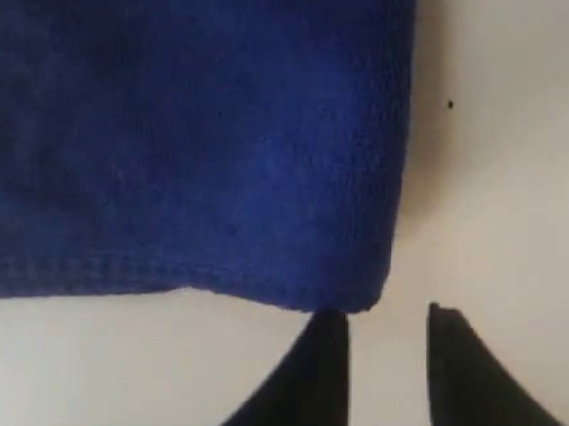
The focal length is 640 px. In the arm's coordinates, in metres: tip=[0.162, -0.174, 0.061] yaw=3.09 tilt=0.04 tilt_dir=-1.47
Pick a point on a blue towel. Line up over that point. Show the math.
Blue towel: at (187, 65)
Spot straight below the gripper: (385, 250)
Gap right in the picture ≈ -0.044 m
Gap up in the picture ≈ 0.048 m
Picture right, in the arm's axes = (cos(yaw), sin(yaw)) = (cos(3.09), sin(3.09)) = (-0.999, 0.052)
Picture up, in the arm's axes = (-sin(yaw), cos(yaw)) = (-0.052, -0.999)
Move = gap right × picture right + gap up × picture up = -0.044 × (-0.999, 0.052) + 0.048 × (-0.052, -0.999) = (0.041, -0.050) m
New position = tip + move = (0.162, -0.174) + (0.041, -0.050) = (0.203, -0.224) m
Distance to move = √(0.041² + (-0.050)²) = 0.065 m
Lined up already (within 0.02 m)? 0.065 ≥ 0.02, so no
